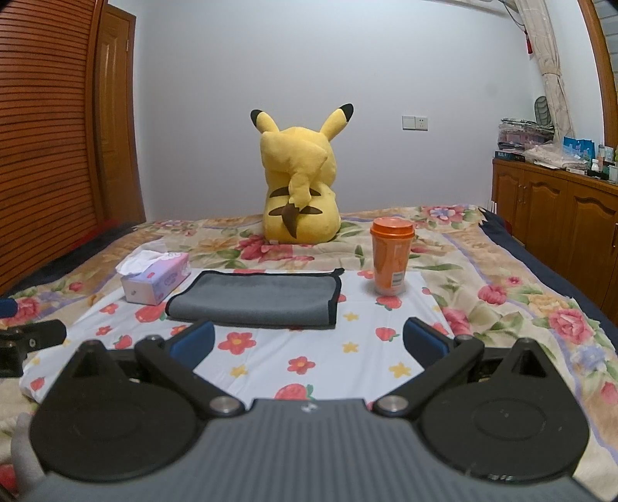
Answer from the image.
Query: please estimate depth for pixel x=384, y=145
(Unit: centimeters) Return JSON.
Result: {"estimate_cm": 169.1}
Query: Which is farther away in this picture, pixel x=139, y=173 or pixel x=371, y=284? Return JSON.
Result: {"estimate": "pixel x=139, y=173"}
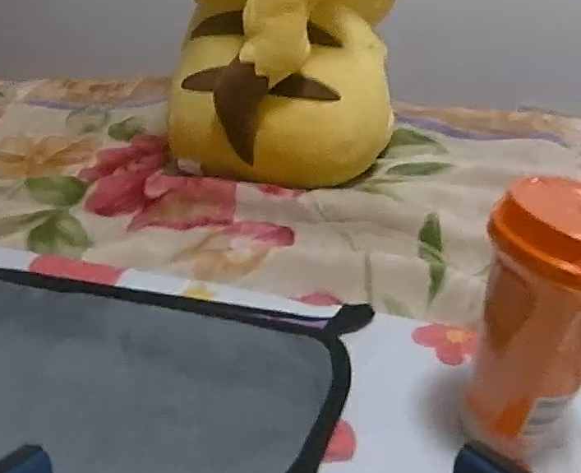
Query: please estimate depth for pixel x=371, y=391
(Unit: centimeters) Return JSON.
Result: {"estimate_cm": 34.1}
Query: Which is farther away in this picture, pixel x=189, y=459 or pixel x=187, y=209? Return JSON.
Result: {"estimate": "pixel x=187, y=209"}
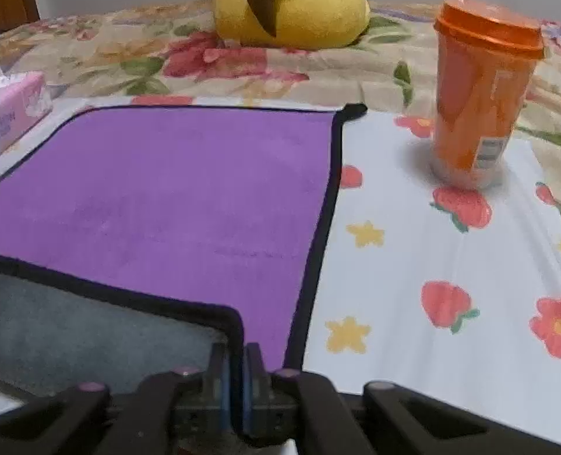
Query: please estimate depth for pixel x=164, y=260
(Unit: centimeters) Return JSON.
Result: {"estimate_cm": 26.1}
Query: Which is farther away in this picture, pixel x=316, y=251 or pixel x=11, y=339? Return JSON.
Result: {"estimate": "pixel x=316, y=251"}
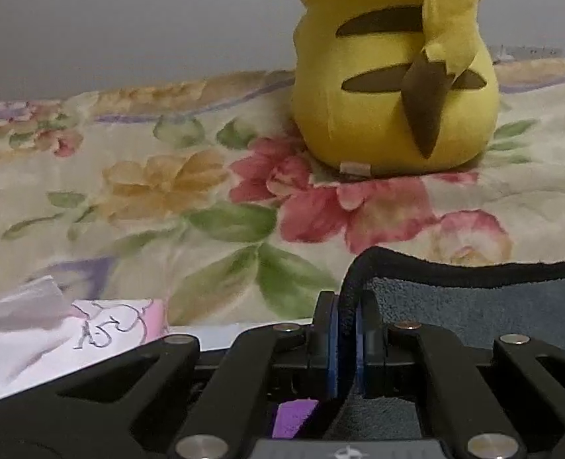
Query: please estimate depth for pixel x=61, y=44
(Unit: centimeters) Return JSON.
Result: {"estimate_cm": 136.8}
